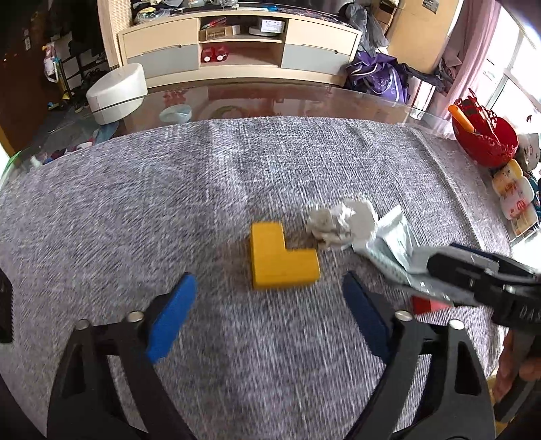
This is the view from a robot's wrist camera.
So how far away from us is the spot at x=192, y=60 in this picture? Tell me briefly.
36.0 inches, roughly.

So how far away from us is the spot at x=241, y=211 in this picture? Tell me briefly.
6.2 inches, roughly.

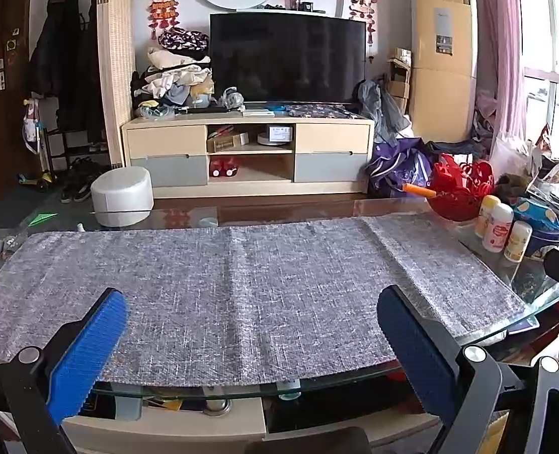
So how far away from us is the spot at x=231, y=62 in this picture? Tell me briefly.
71.3 inches, roughly.

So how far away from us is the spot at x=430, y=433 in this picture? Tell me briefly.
22.6 inches, roughly.

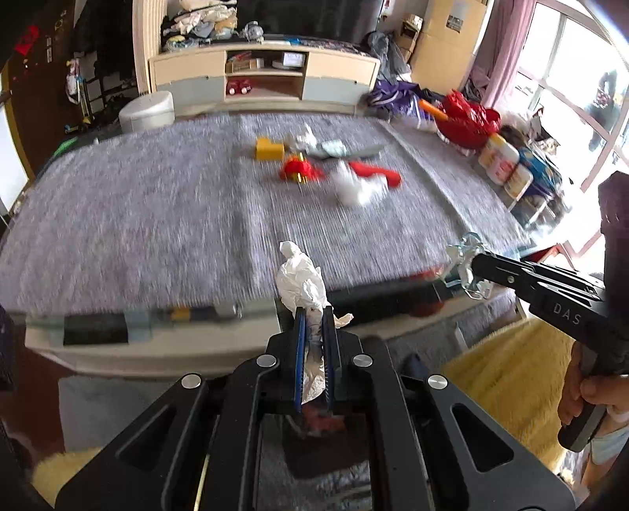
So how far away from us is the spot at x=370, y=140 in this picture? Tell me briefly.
16.9 inches, roughly.

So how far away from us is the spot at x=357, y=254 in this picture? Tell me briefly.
9.9 inches, roughly.

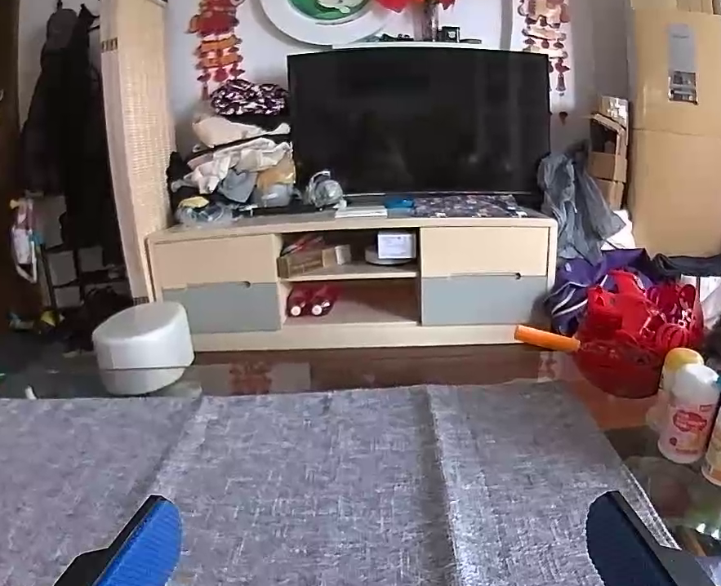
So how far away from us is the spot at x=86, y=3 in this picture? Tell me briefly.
76.7 inches, roughly.

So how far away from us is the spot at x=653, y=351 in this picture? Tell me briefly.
21.4 inches, roughly.

